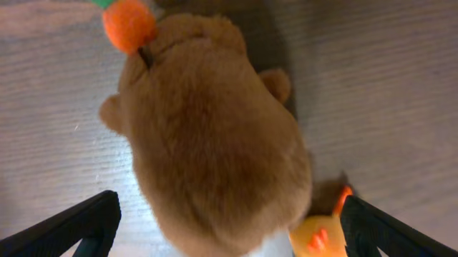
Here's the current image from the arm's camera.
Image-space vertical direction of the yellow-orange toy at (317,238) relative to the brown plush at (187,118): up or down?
Down

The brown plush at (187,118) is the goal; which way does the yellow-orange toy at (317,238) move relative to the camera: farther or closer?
Closer

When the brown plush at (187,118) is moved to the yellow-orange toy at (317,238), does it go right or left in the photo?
Right

